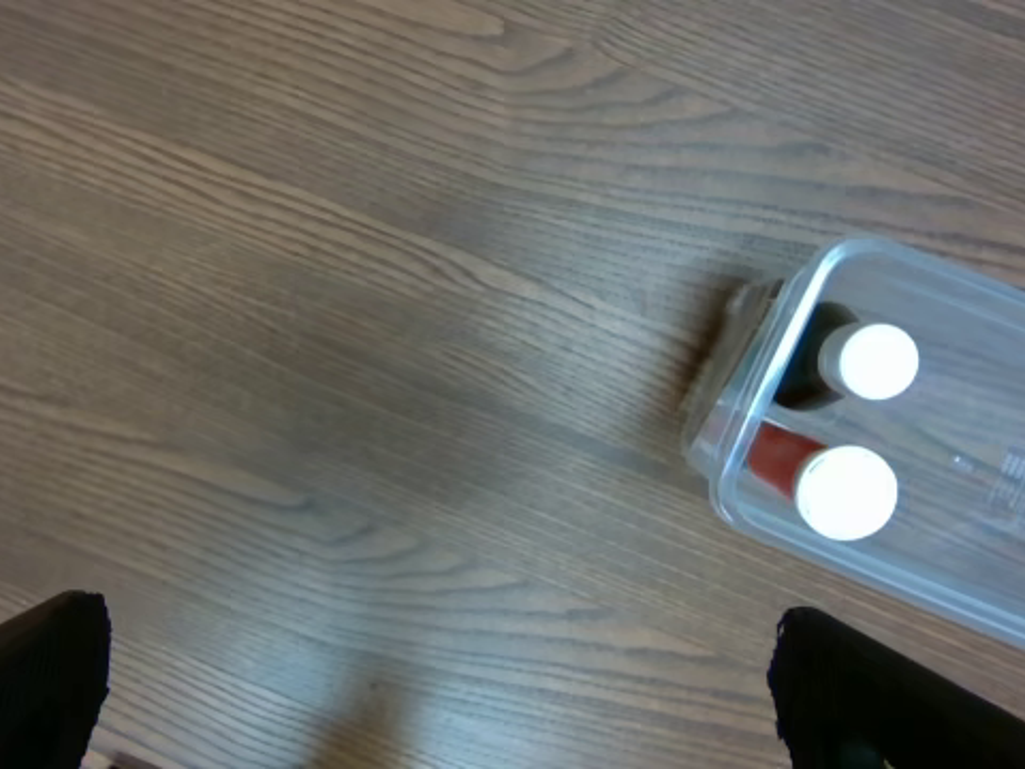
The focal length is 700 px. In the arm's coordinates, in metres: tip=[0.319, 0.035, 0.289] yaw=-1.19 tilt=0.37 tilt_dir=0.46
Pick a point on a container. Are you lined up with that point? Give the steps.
Container: pixel (994, 552)
Spot straight below the gripper: (453, 403)
Error right in the picture: about 0.304 m
Error up in the picture: about -0.081 m
Picture right, in the arm's axes = (cos(yaw), sin(yaw)) = (cos(-1.19), sin(-1.19)) = (0.372, -0.928)
Picture up, in the arm's axes = (-sin(yaw), cos(yaw)) = (0.928, 0.372)
Move = error right * picture right + error up * picture up = 0.304 * (0.372, -0.928) + (-0.081) * (0.928, 0.372) = (0.038, -0.312) m
Target = tip + move = (0.319, 0.035) + (0.038, -0.312) = (0.357, -0.277) m
Distance to move = sqrt(0.038^2 + (-0.312)^2) = 0.314 m
Lined up (within 0.02 m)? 0.314 >= 0.02, so no
